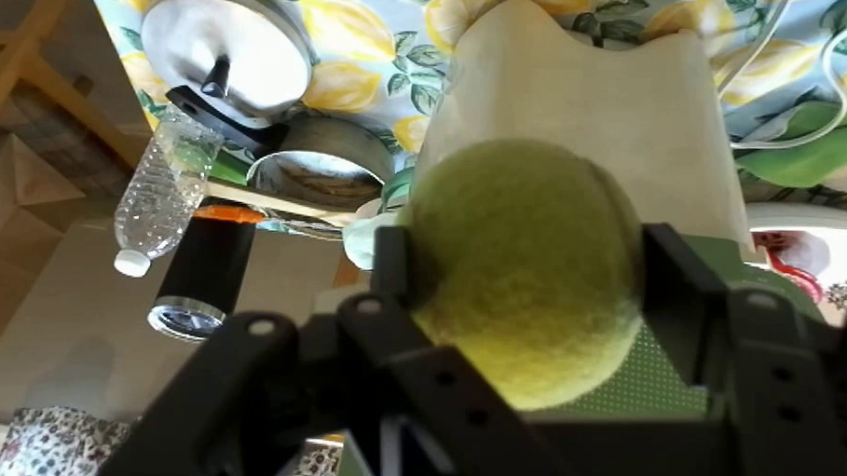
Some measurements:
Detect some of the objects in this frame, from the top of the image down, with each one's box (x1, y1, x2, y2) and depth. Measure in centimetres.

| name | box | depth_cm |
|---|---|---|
| clear plastic bottle | [114, 105, 223, 277] | 66.9 |
| metal pot | [247, 116, 394, 209] | 73.7 |
| black cylindrical container | [148, 217, 255, 342] | 79.6 |

